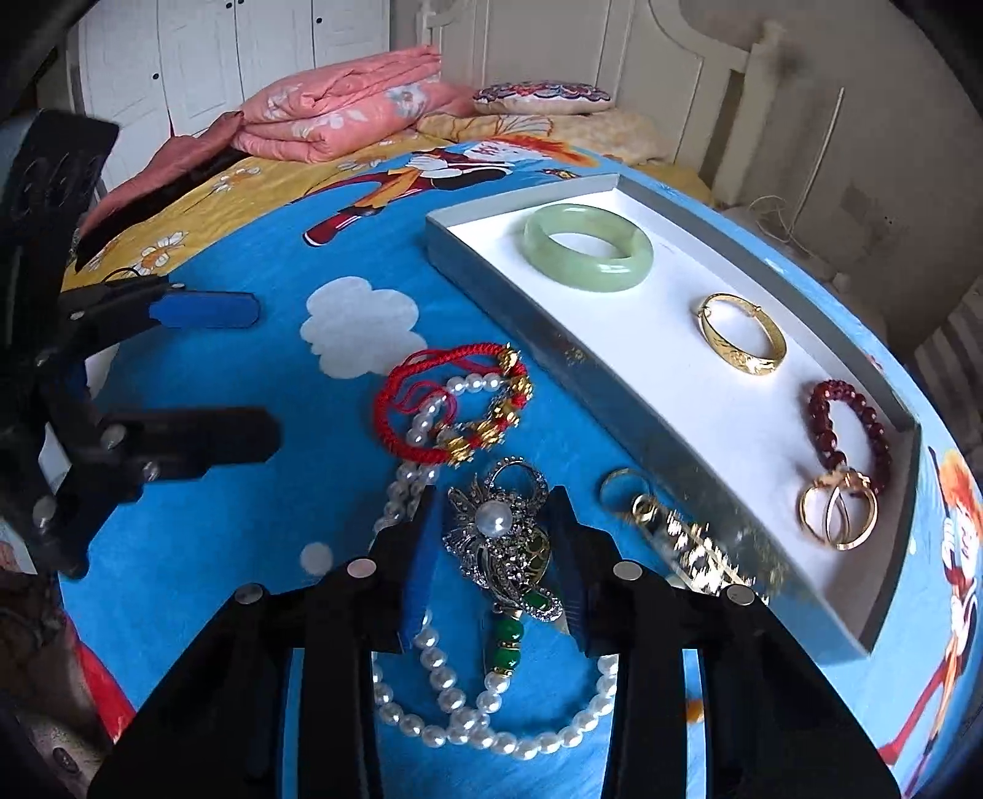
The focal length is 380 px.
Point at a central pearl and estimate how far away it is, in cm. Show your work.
Location: (493, 517)
Edge pixels: (493, 499), (493, 538)
Span in pixels = 538 - 499 = 39 px
Actual span: about 1.2 cm
Distance from the camera = focal length * actual span / span in pixels = 380 * 1.2 / 39 = 11.7 cm
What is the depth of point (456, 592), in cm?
11.3
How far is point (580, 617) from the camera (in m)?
0.070
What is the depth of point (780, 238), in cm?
62.5
